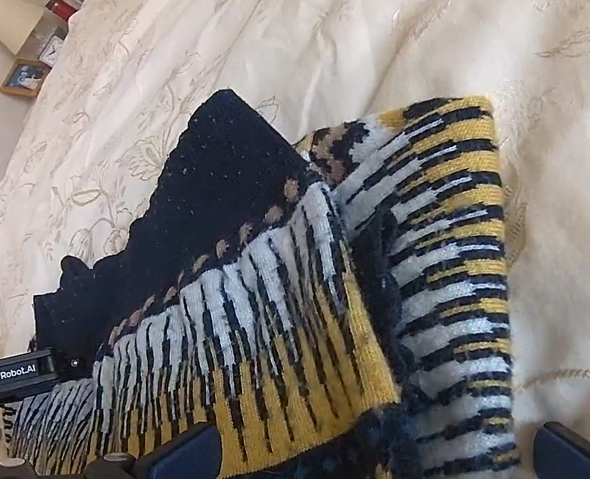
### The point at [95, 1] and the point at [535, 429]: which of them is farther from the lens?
point at [95, 1]

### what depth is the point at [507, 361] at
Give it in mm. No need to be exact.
124

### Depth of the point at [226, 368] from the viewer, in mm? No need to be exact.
184

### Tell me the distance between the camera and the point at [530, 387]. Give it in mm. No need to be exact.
122

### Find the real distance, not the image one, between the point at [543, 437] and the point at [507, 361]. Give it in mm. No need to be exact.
25

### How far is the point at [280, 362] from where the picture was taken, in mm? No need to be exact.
168

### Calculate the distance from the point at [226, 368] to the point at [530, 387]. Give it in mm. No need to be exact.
114

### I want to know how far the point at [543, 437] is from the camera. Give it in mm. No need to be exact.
105

